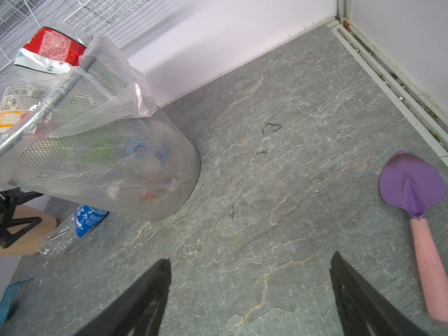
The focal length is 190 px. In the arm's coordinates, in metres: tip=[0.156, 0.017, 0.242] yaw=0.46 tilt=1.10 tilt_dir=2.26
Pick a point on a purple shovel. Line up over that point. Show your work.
Purple shovel: pixel (412, 187)
Going straight down, the gripper lands at: (311, 285)
Error right in the picture ≈ 0.158 m
Error up in the picture ≈ 0.105 m
Picture right, in the arm's axes = (cos(yaw), sin(yaw)) = (cos(0.46), sin(0.46)) = (0.896, 0.444)
Picture up, in the arm's axes = (-sin(yaw), cos(yaw)) = (-0.444, 0.896)
Move = error right × picture right + error up × picture up = 0.158 × (0.896, 0.444) + 0.105 × (-0.444, 0.896) = (0.095, 0.164) m
Goal = tip + move = (0.156, 0.017) + (0.095, 0.164) = (0.251, 0.181) m
Length of the move = √(0.095² + 0.164²) = 0.190 m
Lined up before moving (within 0.02 m)? 0.190 ≥ 0.02, so no
